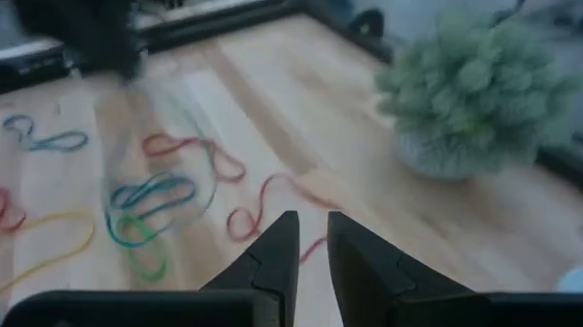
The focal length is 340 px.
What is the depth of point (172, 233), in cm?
30.7
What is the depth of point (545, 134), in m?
0.231
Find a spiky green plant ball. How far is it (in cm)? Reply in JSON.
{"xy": [477, 92], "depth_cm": 24.4}
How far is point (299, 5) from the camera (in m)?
0.644
